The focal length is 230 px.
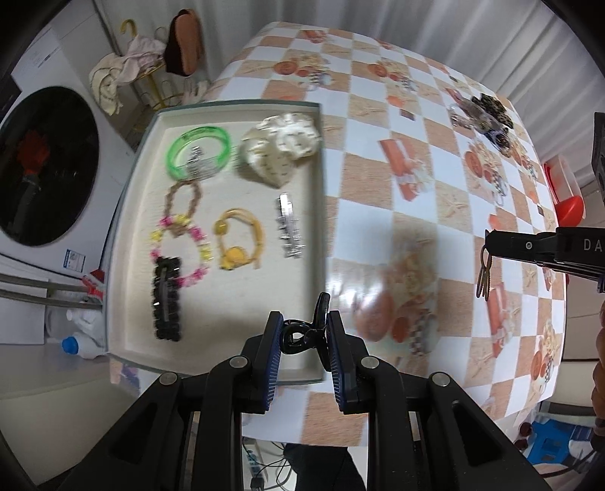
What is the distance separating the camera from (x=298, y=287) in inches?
8.55

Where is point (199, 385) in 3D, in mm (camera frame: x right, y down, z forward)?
(-38, 46, 69)

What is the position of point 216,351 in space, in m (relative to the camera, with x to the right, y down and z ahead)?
(-0.083, 0.088, 0.196)

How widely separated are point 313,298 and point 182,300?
0.418ft

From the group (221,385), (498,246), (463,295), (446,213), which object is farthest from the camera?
(446,213)

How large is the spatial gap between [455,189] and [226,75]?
400 millimetres

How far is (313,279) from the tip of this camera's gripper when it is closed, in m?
0.090

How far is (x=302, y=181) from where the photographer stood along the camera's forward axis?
0.242 metres

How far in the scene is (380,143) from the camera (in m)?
0.273

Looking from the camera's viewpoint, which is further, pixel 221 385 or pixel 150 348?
pixel 150 348

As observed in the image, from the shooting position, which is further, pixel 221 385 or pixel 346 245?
pixel 346 245

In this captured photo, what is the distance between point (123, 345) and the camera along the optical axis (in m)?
0.178

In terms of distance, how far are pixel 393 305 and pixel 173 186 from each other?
27.1 centimetres

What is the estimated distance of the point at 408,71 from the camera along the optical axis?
340 millimetres

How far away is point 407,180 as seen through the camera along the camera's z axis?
0.263 m

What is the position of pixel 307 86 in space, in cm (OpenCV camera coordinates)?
(0.4, -26.5, 28.9)

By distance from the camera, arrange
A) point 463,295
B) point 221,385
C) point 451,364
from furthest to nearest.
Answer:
point 463,295 > point 451,364 > point 221,385

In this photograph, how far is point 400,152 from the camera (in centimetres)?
27.3

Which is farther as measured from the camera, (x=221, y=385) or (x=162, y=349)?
(x=162, y=349)

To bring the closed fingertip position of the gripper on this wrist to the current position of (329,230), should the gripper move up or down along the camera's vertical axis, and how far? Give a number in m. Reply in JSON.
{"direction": "up", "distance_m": 0.062}

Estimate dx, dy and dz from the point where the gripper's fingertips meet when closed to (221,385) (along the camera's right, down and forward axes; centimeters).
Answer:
(-2.7, 0.7, -6.6)

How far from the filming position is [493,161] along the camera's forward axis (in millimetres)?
300

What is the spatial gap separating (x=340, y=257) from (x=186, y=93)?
38.28 inches

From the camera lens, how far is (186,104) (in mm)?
702

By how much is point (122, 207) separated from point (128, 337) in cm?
13.8

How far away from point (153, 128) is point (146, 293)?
0.202 m

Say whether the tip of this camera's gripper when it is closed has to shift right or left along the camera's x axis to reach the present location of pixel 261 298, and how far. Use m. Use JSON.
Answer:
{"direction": "left", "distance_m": 0.040}
